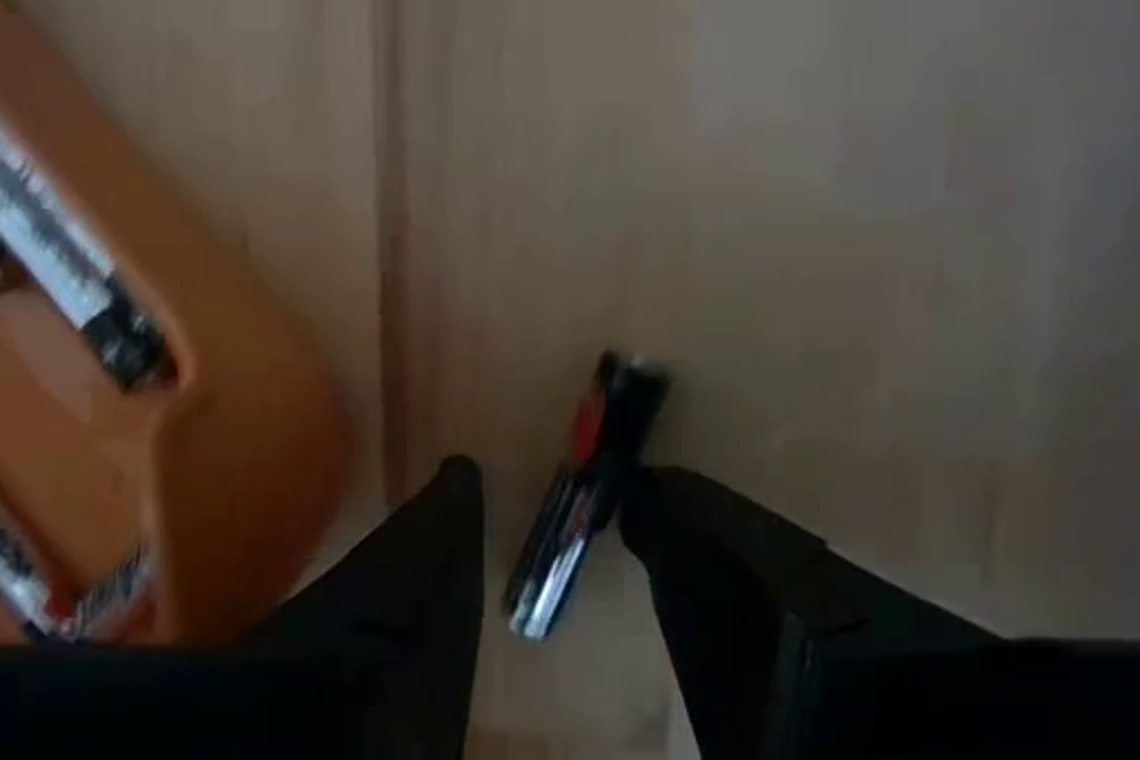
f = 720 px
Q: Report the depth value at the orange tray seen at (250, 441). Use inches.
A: 3.9 inches.
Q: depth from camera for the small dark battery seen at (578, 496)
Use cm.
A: 10.8 centimetres.
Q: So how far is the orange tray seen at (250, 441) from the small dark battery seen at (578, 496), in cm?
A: 4.8 centimetres.
